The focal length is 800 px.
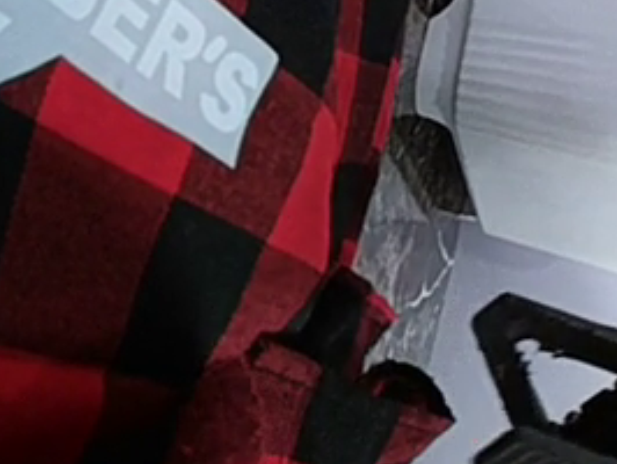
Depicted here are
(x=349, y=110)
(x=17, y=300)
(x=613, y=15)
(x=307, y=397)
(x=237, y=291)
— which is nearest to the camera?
(x=17, y=300)

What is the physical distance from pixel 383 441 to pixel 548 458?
0.323 ft

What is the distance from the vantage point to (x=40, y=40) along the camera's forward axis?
0.118m

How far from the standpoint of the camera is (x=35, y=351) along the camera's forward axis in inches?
5.19

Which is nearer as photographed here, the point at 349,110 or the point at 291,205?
the point at 291,205

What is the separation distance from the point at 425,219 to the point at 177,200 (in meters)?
0.387

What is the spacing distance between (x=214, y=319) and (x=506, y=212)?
0.411m

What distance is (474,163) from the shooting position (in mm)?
475

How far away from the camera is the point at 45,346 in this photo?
0.436 ft

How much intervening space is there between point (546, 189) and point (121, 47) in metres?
0.375

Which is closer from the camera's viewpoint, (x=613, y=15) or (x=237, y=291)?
(x=237, y=291)

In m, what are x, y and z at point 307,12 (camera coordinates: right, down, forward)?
(0.000, -0.050, 0.179)

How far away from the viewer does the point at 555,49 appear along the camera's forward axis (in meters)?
0.393

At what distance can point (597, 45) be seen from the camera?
38.4 centimetres

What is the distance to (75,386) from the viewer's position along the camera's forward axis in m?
0.143

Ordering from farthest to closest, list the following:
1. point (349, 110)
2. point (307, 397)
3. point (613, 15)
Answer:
point (613, 15), point (349, 110), point (307, 397)

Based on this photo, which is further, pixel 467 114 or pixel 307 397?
pixel 467 114

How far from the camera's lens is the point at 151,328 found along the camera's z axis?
0.160 m

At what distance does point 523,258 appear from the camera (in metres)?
0.747

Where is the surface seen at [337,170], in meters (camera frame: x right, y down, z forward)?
(0.010, -0.022, 0.283)

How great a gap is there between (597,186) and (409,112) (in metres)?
0.114

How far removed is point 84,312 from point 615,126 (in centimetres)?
31.1

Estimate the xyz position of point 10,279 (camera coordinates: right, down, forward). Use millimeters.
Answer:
(-48, 8, 122)
